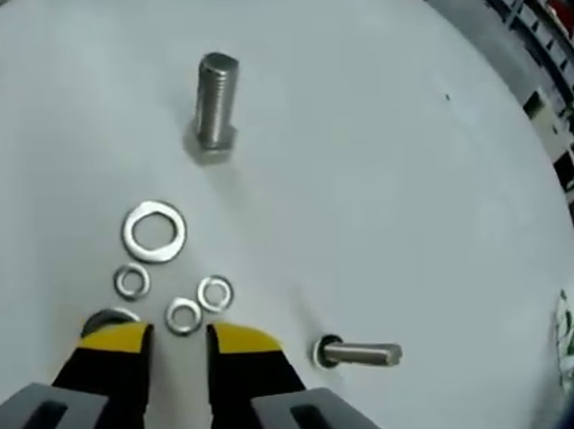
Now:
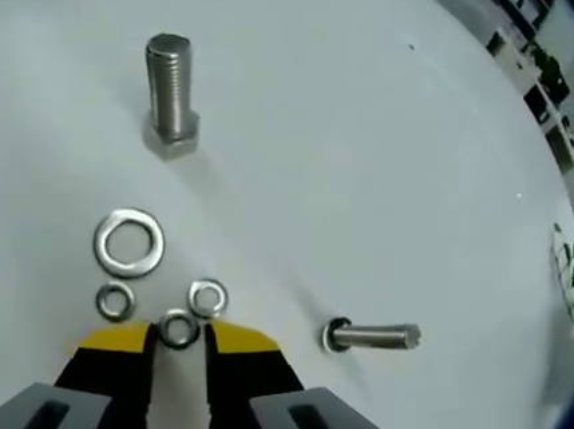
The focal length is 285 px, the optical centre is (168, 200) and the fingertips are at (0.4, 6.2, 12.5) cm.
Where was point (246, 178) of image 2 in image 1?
[269, 193]
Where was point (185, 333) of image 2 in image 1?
[190, 322]
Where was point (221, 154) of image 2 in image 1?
[252, 167]
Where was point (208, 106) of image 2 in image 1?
[247, 122]
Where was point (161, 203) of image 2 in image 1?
[189, 203]
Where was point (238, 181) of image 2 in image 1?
[261, 194]
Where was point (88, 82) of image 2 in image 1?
[141, 82]
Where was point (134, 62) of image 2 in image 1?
[185, 72]
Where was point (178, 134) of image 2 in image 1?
[215, 143]
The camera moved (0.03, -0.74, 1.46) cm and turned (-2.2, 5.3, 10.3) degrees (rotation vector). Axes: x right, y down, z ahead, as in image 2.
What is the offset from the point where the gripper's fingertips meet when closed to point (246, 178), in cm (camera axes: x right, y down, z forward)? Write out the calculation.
In image 1: (269, 193)
Lens distortion: small
Corrected for the turn = (269, 193) rotated by (2.2, -5.3, -10.3) degrees = (237, 167)
Shift in y = 167 - 178 = -11 px
Pixels from centre = 167 - 200 = -33 px
Depth = (focal length · move down - pixels from centre · move ahead) / shift = (285 · (-0.74) - (-33) · 1.46) / (-11) = (-210.9 - (-48.18)) / (-11) = -162.72 / (-11) = 14.8 cm
Right of the camera ≈ 4.2 cm
Down from the camera ≈ -1.2 cm
From the fingertips = (right, down, depth) - fingertips = (4.2, -1.2, 14.8) - (0.4, 6.2, 12.5) = (3.8, -7.4, 2.3) cm
If I closed now, would that point be between the fingertips? no
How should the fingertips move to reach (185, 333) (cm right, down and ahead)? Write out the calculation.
In image 1: (190, 322)
Lens distortion: too large to triangulate
Depth ≈ 11.9 cm
Right of the camera ≈ 0.7 cm
Down from the camera ≈ 6.0 cm
From the fingertips = (right, down, depth) - fingertips = (0.7, 6.0, 11.9) - (0.4, 6.2, 12.5) = (0.3, -0.2, -0.6) cm
If I closed now, would that point be between the fingertips? yes
